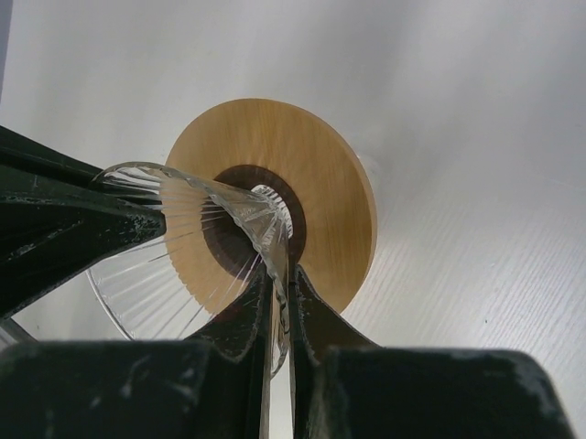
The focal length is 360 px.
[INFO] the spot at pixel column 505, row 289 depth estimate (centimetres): 26.1
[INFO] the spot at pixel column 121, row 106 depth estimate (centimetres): 39.0
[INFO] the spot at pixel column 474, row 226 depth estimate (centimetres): 26.4
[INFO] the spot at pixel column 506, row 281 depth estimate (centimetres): 26.0
